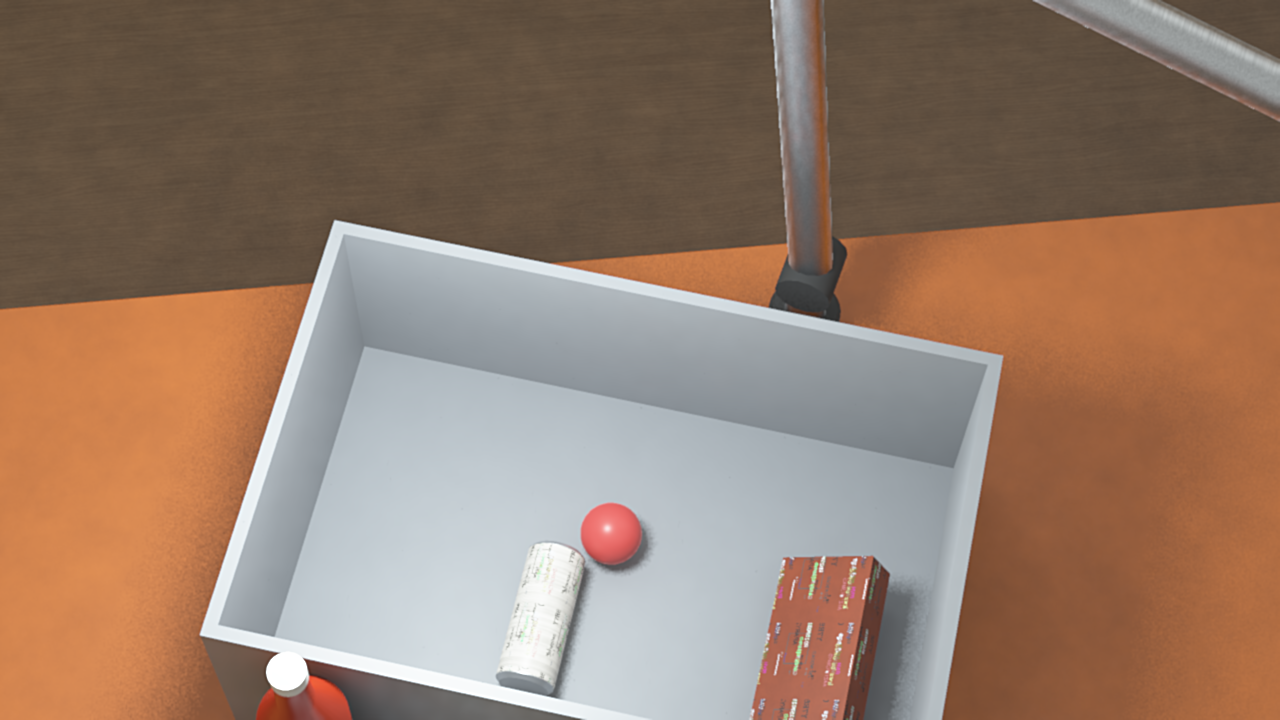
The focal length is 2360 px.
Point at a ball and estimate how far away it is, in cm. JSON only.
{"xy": [611, 533], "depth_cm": 214.0}
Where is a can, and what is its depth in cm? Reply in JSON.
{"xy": [541, 618], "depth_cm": 210.3}
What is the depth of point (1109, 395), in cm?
227.7
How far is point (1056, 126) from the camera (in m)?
3.16
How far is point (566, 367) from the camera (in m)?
2.23
